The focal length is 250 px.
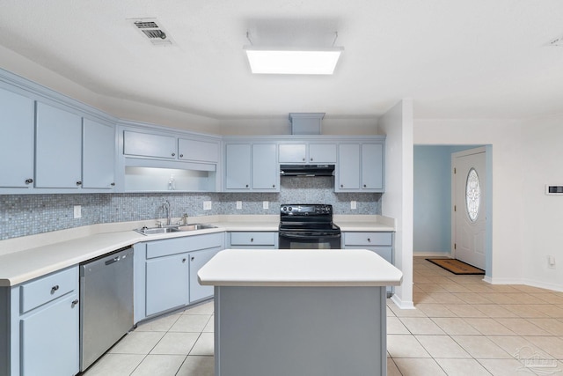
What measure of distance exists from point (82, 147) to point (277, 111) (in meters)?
2.23

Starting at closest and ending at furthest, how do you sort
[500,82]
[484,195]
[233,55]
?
[233,55] < [500,82] < [484,195]

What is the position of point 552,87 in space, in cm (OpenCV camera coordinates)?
(281, -104, 261)

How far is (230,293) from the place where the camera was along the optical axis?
57.1 inches

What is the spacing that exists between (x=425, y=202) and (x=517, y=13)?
13.3 feet

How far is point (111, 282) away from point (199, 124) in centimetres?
231

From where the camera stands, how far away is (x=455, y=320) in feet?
8.75

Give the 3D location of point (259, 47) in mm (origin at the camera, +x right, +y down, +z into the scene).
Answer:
(-148, -965, 1730)

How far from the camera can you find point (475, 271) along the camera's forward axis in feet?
13.9

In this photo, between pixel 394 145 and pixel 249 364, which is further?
pixel 394 145

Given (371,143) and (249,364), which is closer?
(249,364)

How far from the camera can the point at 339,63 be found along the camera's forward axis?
2.15 m

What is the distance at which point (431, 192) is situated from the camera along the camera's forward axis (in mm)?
5051

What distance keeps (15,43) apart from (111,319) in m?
2.25

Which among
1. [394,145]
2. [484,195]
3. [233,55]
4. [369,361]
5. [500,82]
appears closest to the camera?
[369,361]

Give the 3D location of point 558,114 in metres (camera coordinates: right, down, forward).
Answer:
(3.82, -1.01, 3.49)

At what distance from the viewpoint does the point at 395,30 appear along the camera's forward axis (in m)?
1.69

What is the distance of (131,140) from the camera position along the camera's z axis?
9.04ft

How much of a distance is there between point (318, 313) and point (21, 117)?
2353 mm

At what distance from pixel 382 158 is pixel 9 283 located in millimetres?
3744

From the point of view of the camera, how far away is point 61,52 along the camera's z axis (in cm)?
197

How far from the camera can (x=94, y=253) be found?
6.30 ft

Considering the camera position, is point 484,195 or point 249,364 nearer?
point 249,364
